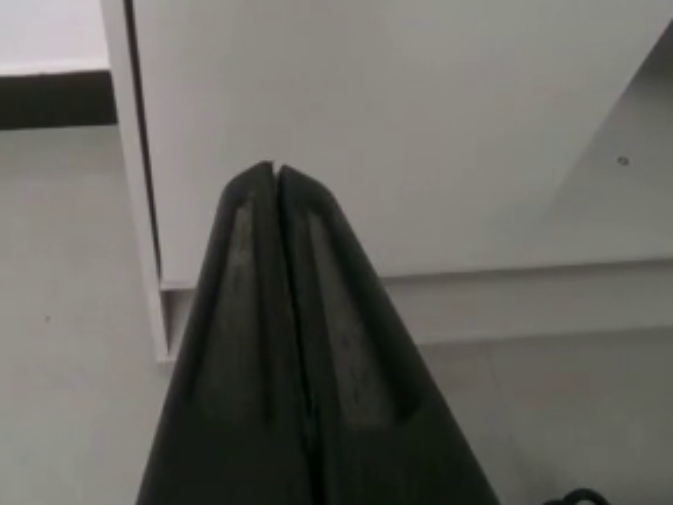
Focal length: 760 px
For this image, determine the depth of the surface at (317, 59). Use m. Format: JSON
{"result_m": 0.382}

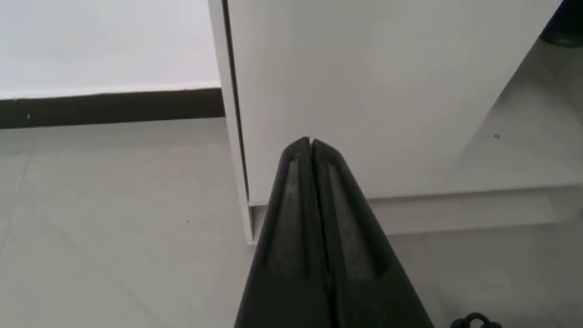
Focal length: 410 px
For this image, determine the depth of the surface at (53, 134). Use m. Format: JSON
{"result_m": 0.770}

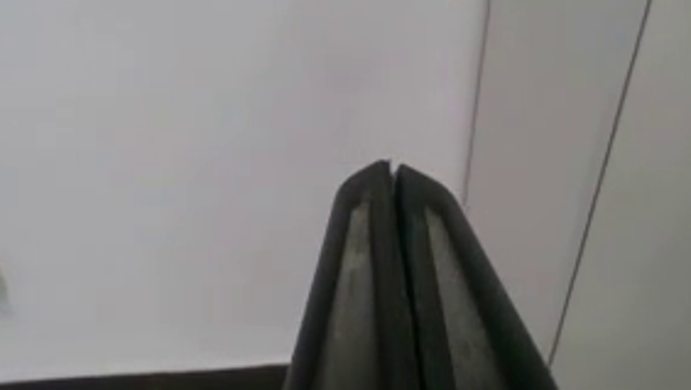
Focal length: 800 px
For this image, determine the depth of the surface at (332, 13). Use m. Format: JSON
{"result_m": 0.796}

